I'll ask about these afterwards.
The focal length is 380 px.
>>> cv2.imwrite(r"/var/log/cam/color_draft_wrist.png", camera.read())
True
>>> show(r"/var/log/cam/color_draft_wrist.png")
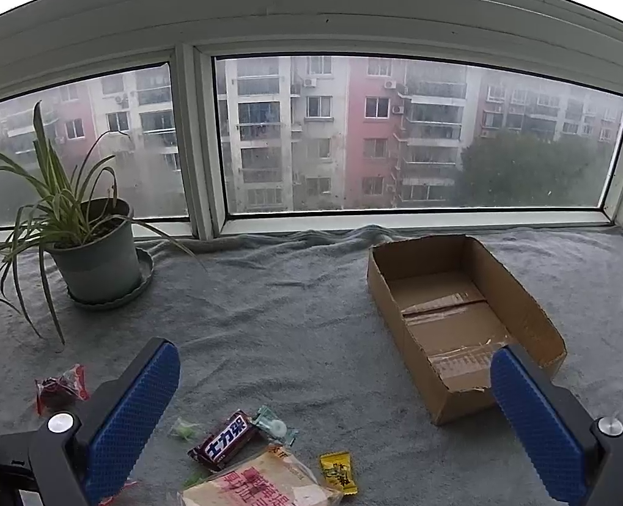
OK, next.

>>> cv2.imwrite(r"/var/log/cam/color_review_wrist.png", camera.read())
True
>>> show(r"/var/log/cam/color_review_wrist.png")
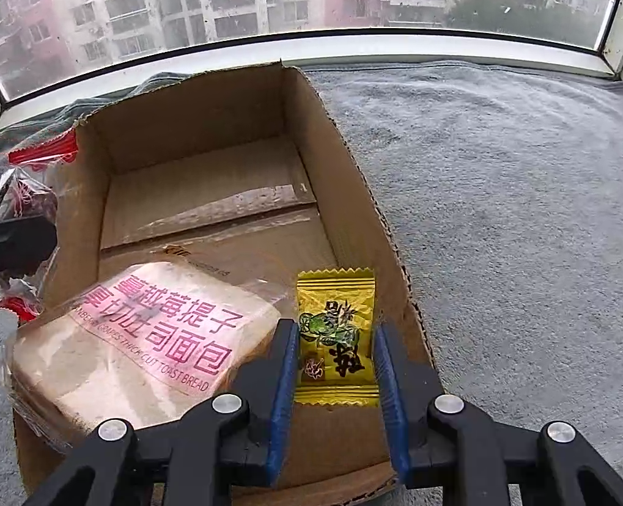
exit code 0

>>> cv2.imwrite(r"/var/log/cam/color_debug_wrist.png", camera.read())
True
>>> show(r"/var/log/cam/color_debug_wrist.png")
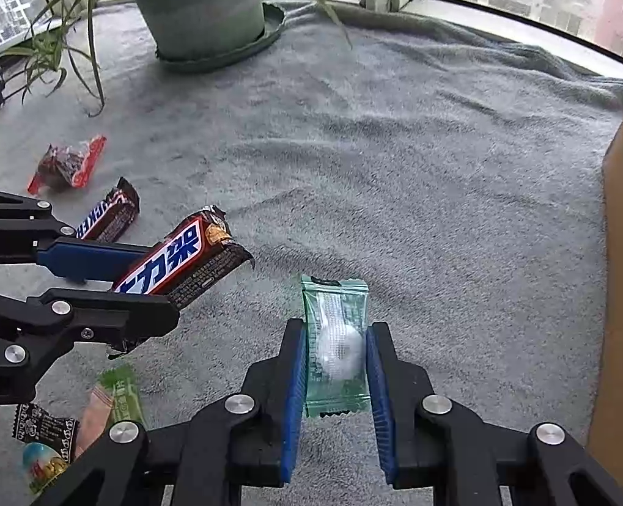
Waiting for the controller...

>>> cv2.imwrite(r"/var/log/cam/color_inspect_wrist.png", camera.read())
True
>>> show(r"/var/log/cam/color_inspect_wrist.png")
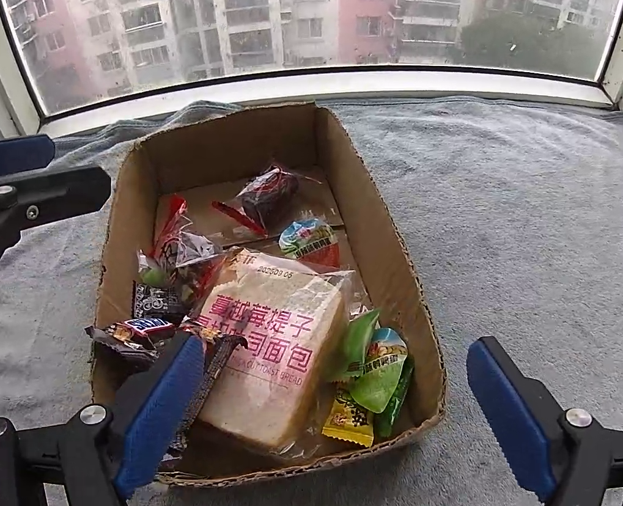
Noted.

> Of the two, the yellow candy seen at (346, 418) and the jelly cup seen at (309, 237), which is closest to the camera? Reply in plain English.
The closer one is the yellow candy.
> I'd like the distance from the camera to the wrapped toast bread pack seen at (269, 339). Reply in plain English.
0.183 metres or so.
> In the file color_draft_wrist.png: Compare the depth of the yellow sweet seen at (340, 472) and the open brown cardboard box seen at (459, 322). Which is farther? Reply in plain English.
The open brown cardboard box.
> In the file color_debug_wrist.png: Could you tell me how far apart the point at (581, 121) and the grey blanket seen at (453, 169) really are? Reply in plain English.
approx 0.141 metres
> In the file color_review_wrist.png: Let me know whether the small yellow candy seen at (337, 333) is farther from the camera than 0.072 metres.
yes
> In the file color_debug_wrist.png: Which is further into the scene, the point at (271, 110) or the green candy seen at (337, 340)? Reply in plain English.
The more distant is the point at (271, 110).
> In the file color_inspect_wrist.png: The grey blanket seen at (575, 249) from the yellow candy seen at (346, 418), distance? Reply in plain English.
Roughly 0.235 metres.
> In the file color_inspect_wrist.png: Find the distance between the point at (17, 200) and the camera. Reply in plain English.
Depth: 0.092 metres.
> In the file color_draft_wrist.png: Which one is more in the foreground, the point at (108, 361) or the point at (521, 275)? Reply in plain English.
Closer: the point at (108, 361)
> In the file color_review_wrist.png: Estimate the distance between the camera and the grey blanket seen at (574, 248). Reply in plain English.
Somewhere near 0.214 metres.
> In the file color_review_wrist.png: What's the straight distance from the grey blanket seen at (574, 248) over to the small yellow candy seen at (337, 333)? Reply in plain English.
About 0.200 metres apart.
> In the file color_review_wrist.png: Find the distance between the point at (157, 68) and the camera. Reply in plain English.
That's 0.344 metres.
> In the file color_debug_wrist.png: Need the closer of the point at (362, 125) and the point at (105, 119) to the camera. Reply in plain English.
The nearer one is the point at (362, 125).
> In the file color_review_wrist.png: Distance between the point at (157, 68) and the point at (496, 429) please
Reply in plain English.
About 0.416 metres apart.
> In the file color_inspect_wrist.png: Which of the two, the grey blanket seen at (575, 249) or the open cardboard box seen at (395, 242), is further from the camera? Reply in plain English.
Probably the grey blanket.
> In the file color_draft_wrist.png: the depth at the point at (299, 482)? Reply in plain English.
Close to 0.262 metres.
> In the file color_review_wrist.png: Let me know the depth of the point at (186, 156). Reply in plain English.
The point at (186, 156) sits about 0.274 metres away.
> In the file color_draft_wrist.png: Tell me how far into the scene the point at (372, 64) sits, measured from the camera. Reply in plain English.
Maybe 0.527 metres.
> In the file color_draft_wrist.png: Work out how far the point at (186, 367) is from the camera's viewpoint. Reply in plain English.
0.413 metres, roughly.
